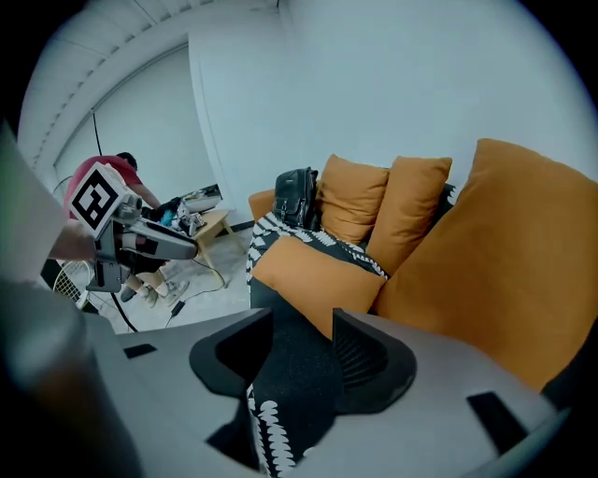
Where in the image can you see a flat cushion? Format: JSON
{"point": [318, 275]}
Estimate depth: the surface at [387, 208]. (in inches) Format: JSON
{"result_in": 14.2}
